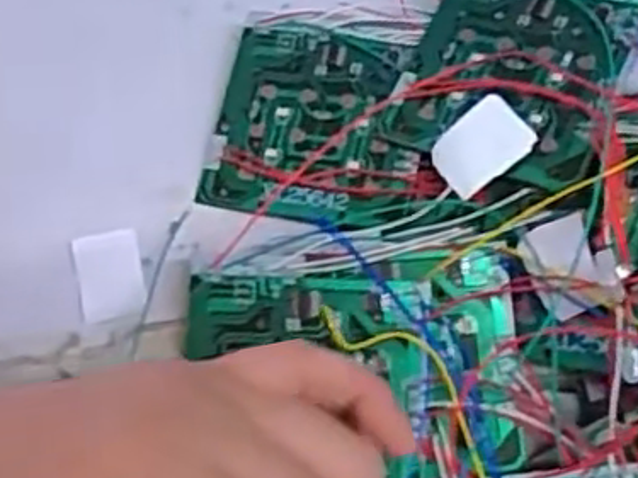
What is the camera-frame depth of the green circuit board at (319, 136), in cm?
32.7
